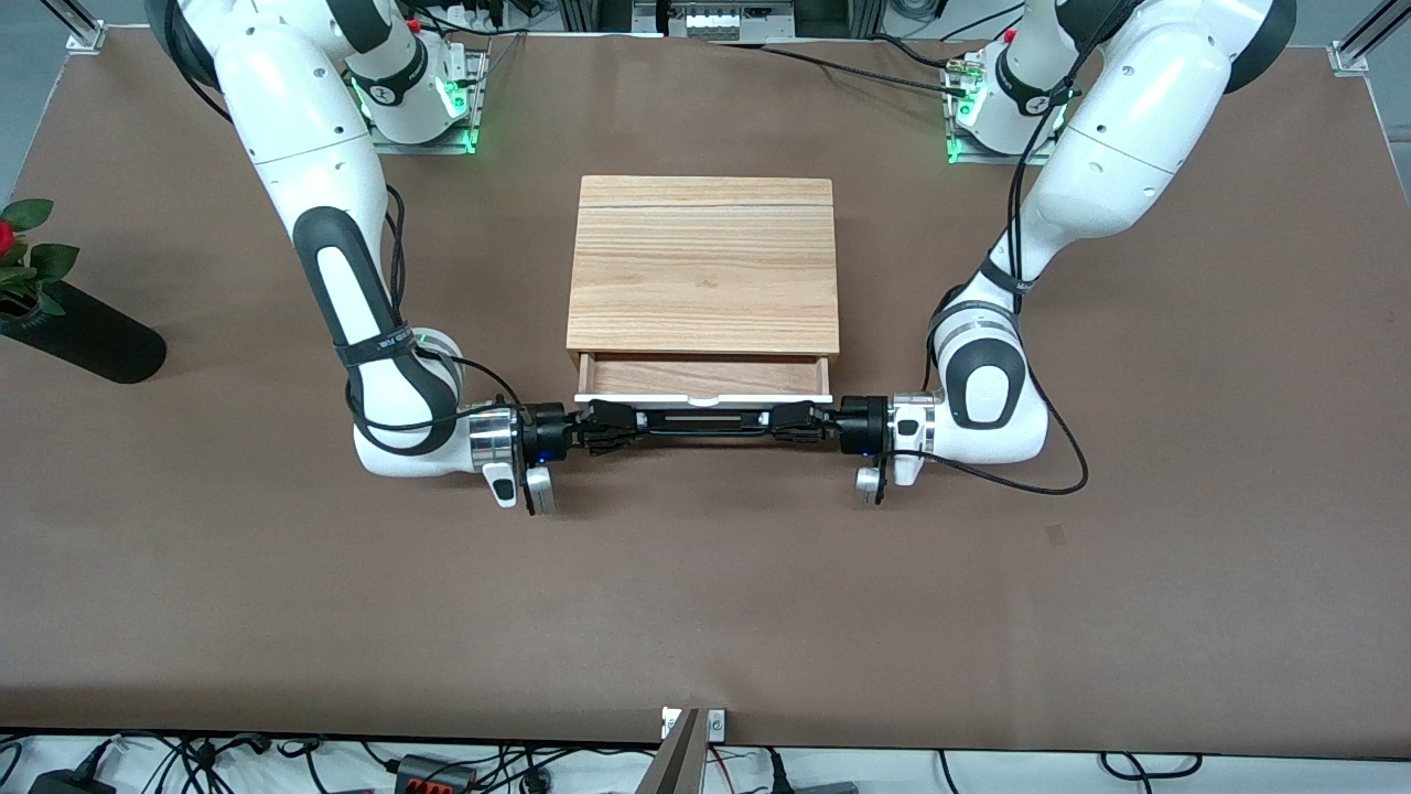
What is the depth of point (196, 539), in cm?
104.7
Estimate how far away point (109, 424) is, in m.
1.10
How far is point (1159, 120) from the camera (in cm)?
63.2
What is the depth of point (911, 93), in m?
1.30
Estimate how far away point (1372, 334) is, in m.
1.15
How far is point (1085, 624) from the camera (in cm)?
100.7
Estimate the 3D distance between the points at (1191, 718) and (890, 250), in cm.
79.4
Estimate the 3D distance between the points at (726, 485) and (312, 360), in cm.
68.6
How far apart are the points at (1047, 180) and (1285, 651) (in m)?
0.78
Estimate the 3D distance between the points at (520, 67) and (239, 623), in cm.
102.2
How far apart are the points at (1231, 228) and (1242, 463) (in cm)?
41.2
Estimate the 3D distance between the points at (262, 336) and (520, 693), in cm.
69.9
